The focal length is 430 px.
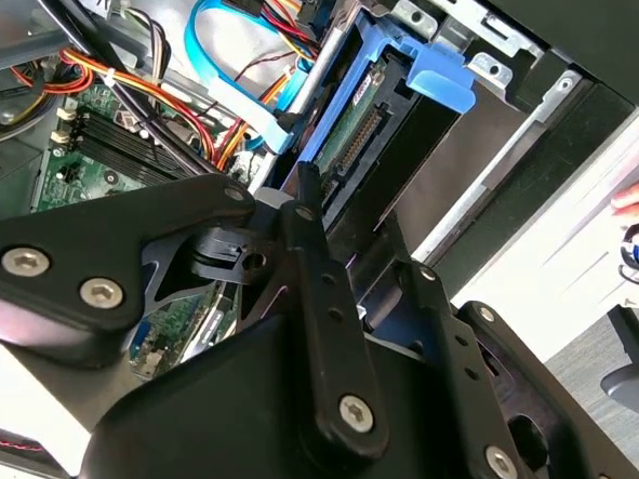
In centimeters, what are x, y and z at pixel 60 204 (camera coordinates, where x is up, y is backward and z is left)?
(3.0, -36.2, 22.4)

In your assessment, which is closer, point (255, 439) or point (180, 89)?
point (255, 439)

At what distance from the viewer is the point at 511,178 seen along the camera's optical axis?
167 millimetres

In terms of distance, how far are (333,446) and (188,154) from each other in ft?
0.78

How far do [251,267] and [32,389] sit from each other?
0.190 feet

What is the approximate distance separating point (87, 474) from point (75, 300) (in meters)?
0.02

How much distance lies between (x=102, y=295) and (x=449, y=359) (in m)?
0.07

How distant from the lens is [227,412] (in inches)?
2.48

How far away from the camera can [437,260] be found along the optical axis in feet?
0.62

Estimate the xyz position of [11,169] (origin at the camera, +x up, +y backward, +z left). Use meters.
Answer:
(0.053, -0.316, 0.234)

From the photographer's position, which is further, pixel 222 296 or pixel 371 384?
pixel 222 296

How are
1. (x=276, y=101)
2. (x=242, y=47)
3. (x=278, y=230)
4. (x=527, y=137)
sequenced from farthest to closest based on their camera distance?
(x=242, y=47) → (x=276, y=101) → (x=527, y=137) → (x=278, y=230)

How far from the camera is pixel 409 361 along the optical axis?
0.09m

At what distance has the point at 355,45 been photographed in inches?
6.45

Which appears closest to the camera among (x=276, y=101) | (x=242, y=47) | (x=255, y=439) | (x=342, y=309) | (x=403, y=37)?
(x=255, y=439)

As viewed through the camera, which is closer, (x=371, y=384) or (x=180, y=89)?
(x=371, y=384)

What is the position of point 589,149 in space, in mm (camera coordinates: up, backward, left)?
(33, -158, -100)

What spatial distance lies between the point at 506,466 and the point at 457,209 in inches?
4.97

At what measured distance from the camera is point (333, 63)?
17.1 centimetres

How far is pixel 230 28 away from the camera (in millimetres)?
297

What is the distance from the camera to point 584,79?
0.15 meters

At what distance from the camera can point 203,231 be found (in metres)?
0.10
